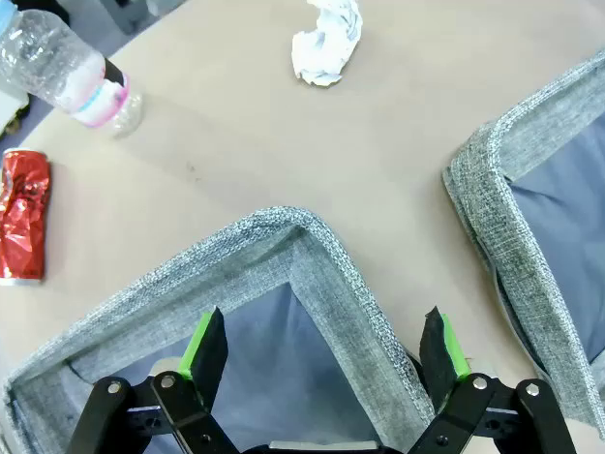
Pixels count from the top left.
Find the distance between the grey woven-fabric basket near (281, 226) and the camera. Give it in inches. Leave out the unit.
6.9

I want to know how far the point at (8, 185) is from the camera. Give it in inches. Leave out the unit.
9.2

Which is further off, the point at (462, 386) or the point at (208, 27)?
point at (208, 27)

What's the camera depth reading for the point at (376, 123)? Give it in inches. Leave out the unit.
10.2

